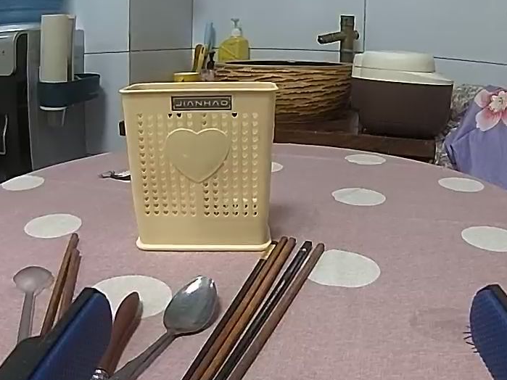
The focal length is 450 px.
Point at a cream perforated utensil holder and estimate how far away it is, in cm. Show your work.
Position in the image: (198, 141)
Edges: (129, 167), (270, 165)
Size in the image = √((270 − 129)² + (167 − 165)²) = 141 px
Actual size ≈ 13.2 cm
Distance from the camera = focal length × actual size / size in the image = 450 × 13.2 / 141 = 42.1 cm
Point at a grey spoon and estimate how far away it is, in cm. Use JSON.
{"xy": [33, 278], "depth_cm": 33.3}
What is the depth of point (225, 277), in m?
0.375
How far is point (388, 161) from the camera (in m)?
0.766
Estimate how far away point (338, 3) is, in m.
1.380
